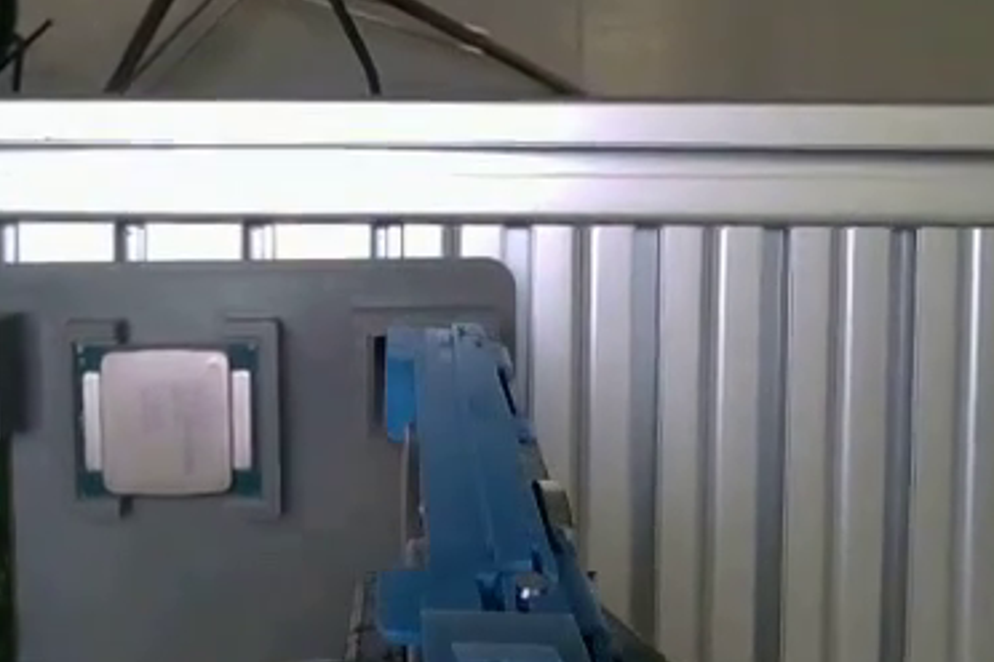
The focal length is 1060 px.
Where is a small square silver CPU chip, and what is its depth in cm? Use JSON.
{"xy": [164, 399], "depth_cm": 31.2}
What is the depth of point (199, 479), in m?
0.312
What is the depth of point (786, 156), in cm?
33.7
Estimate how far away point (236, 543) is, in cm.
32.1
